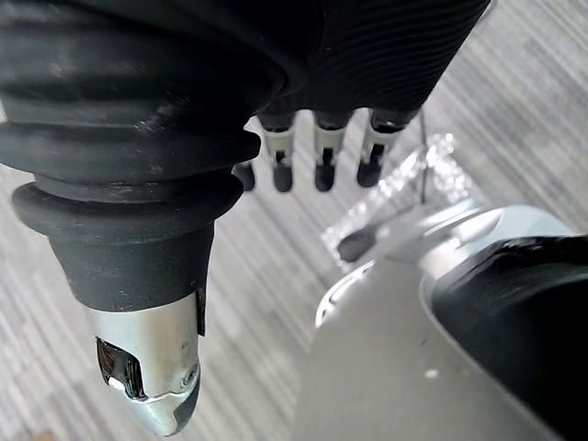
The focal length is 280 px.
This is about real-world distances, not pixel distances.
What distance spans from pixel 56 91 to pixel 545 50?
91.2cm

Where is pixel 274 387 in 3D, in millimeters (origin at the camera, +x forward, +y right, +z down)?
(608, -30, 338)

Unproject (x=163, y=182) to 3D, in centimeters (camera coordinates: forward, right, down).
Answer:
(5.5, -2.5, -1.0)

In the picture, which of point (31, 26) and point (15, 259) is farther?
point (15, 259)

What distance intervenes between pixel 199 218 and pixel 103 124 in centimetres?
2.4

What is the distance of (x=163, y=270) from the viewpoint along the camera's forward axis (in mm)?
65

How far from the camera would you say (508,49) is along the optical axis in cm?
61.1

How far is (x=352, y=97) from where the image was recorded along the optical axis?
0.09 m

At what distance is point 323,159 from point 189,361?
130 mm

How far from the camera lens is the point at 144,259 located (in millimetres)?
62

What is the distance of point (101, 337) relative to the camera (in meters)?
0.07

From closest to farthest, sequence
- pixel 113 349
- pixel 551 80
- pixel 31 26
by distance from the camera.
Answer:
pixel 31 26 < pixel 113 349 < pixel 551 80

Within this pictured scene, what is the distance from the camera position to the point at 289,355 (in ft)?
2.01

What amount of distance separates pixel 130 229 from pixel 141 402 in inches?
1.96

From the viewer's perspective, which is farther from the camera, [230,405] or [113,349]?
[230,405]

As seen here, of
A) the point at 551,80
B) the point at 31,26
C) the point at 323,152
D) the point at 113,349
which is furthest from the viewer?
the point at 551,80

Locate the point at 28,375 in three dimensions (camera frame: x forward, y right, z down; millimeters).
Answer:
(692, -656, 362)

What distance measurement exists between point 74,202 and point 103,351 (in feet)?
0.13

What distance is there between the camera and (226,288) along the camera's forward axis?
63.0 centimetres

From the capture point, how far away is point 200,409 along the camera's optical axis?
641mm

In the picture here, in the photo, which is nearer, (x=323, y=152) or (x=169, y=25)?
(x=169, y=25)

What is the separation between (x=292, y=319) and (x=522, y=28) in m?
0.82

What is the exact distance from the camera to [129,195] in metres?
0.05
